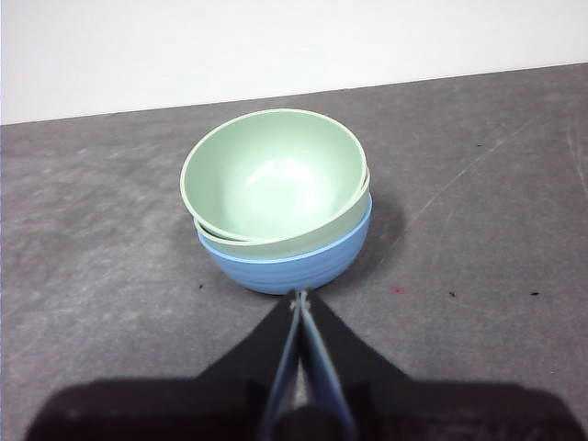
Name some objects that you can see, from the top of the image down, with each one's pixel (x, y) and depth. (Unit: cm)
- light green bowl: [271, 175]; 36.0 cm
- light green bowl: [328, 232]; 26.5 cm
- blue bowl: [313, 269]; 27.8 cm

